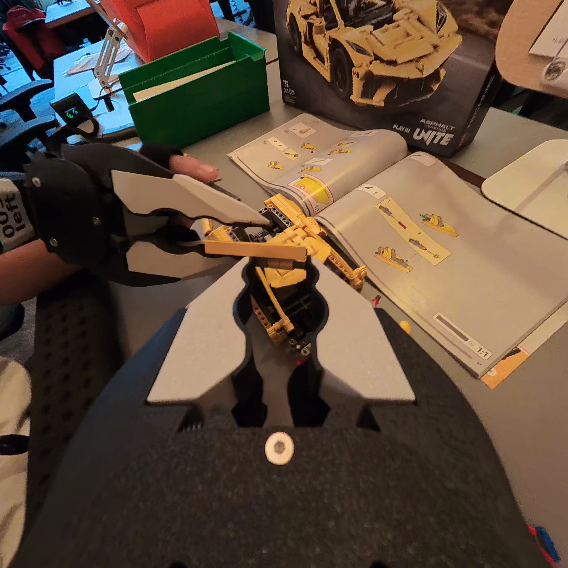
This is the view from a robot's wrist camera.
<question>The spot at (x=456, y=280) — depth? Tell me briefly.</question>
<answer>About 26.0 cm.</answer>
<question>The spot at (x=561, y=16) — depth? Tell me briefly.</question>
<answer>About 19.7 cm.</answer>
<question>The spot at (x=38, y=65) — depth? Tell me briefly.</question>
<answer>About 201.9 cm.</answer>
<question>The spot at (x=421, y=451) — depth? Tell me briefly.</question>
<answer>About 5.2 cm.</answer>
